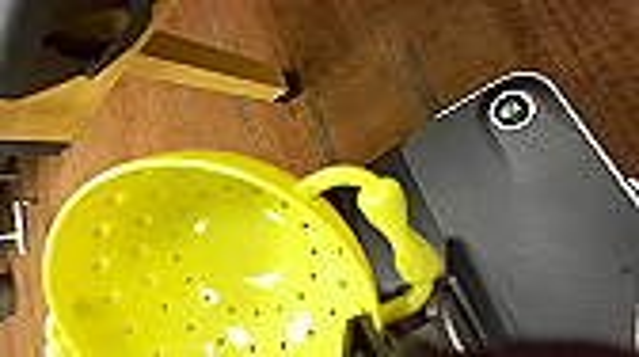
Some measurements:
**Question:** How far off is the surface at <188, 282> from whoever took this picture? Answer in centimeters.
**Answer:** 17.0 centimeters

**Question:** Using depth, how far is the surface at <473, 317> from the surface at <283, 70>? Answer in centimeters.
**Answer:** 86.2 centimeters

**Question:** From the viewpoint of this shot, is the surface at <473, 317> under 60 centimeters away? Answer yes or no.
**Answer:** Yes

